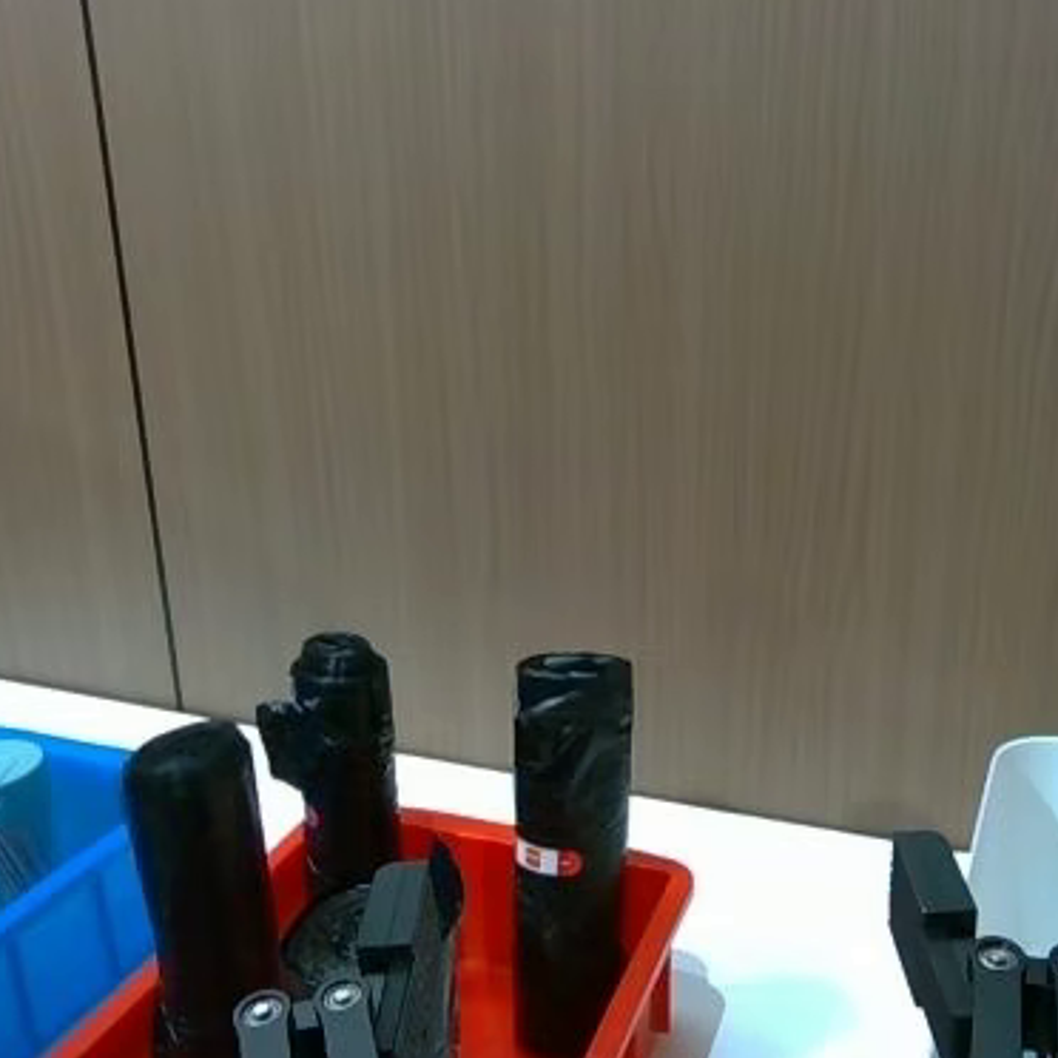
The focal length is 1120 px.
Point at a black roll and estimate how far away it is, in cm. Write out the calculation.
Pixel: (570, 692)
Edge pixels: (519, 857), (621, 857)
Size in pixels = 621 - 519 = 102 px
Physical size ≈ 4.0 cm
Distance from the camera = focal length * physical size / size in pixels = 1120 * 4.0 / 102 = 43.9 cm
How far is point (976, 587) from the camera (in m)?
0.57
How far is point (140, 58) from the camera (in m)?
0.61
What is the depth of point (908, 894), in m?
0.15
